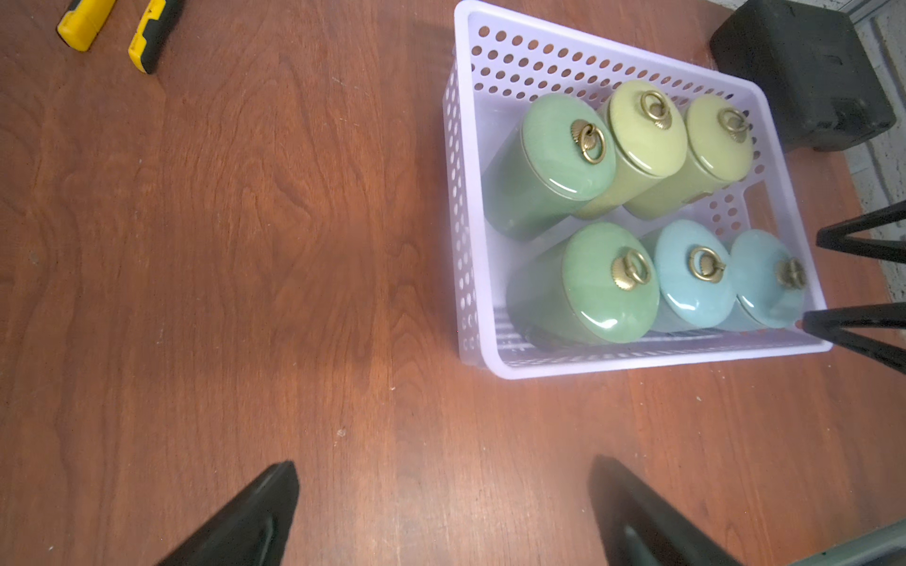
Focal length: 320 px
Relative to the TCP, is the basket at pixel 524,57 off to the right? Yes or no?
Yes.
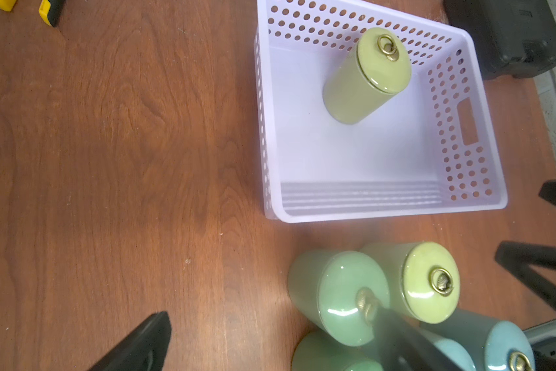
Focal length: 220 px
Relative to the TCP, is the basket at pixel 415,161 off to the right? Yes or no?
Yes.
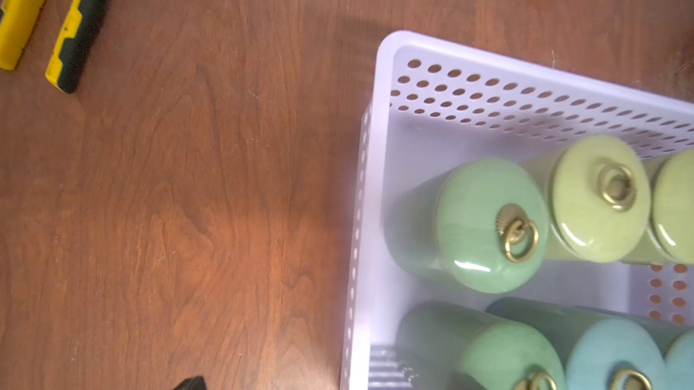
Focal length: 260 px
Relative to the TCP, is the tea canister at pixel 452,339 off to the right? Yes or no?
Yes.
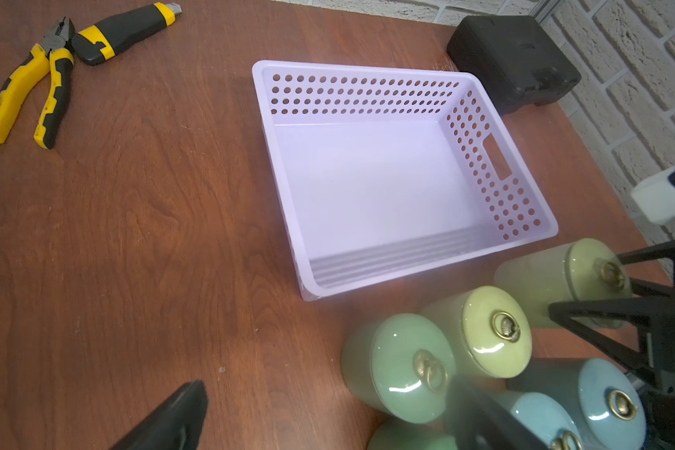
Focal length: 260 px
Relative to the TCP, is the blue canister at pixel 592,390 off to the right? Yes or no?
Yes.
